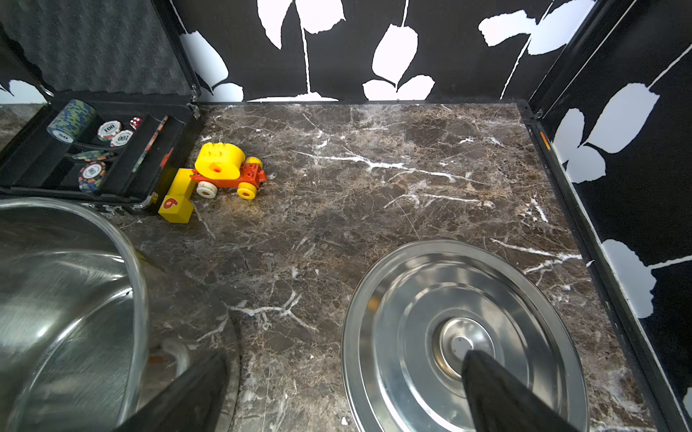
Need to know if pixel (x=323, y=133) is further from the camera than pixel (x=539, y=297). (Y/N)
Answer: Y.
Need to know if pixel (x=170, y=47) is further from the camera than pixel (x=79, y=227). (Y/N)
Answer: Y.
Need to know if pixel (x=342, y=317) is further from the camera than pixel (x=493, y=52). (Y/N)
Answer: N.
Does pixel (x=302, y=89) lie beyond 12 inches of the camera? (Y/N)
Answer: Y.
